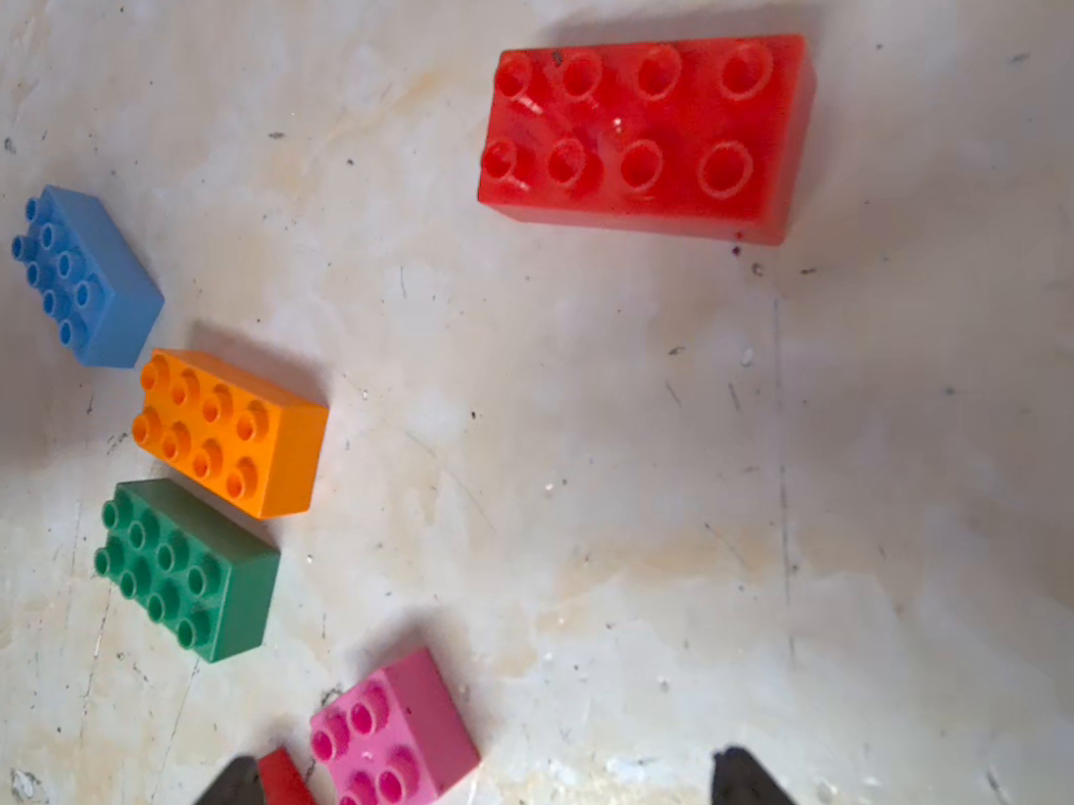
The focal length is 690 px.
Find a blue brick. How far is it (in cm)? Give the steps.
Position in the image: (89, 278)
Edges: (43, 307), (130, 250)
Apparent span = √((130 − 43)² + (307 − 250)²) = 104 px
Actual span ≈ 3.9 cm
Depth = focal length × actual span ÷ apparent span = 690 × 3.9 ÷ 104 = 25.9 cm
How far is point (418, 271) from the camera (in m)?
0.194
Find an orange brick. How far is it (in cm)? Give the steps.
Position in the image: (225, 426)
Edges: (203, 486), (253, 376)
Apparent span = √((253 − 203)² + (486 − 376)²) = 121 px
Actual span ≈ 3.4 cm
Depth = focal length × actual span ÷ apparent span = 690 × 3.4 ÷ 121 = 19.4 cm
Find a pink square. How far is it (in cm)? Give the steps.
Position in the image: (395, 749)
Edges: (331, 776), (458, 712)
Apparent span = √((458 − 331)² + (776 − 712)²) = 142 px
Actual span ≈ 3.7 cm
Depth = focal length × actual span ÷ apparent span = 690 × 3.7 ÷ 142 = 18.0 cm
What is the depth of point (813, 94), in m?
0.137
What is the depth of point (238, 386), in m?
0.208
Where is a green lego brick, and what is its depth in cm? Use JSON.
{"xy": [184, 562], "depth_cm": 21.7}
